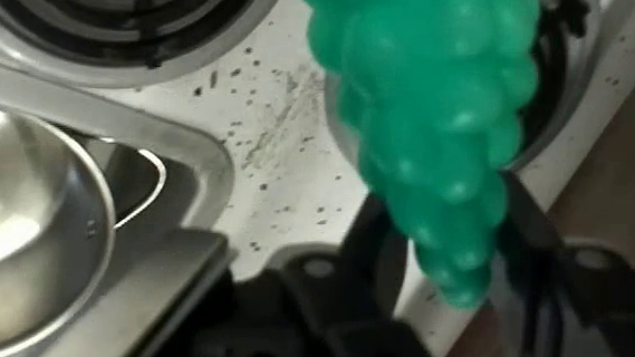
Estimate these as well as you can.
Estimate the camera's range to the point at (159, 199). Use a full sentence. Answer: The point at (159, 199) has a depth from the camera of 0.346 metres.
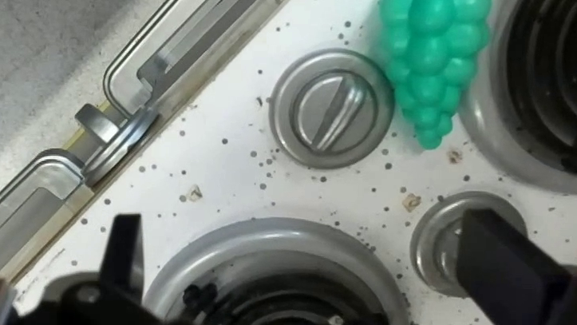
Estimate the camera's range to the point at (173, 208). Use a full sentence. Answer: The point at (173, 208) has a depth from the camera of 0.267 metres.
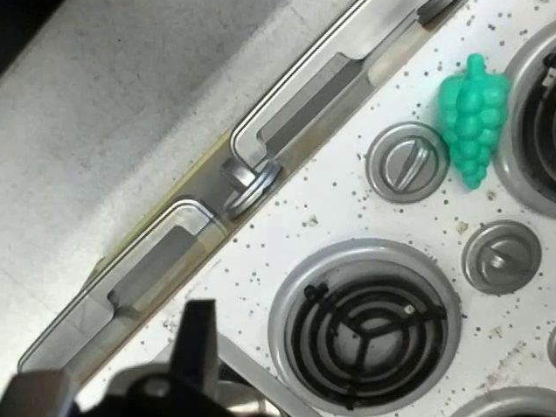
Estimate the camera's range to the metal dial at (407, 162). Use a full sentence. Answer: The metal dial at (407, 162) has a depth from the camera of 0.411 metres.
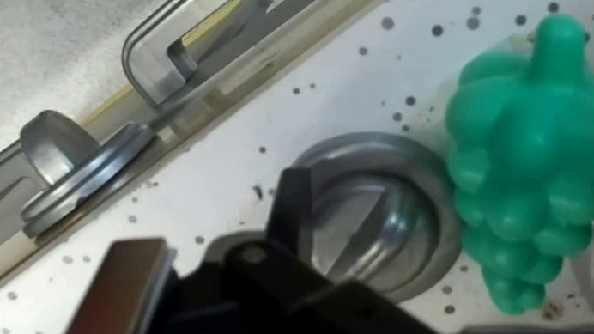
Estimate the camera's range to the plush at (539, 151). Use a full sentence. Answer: The plush at (539, 151) has a depth from the camera of 0.126 metres.
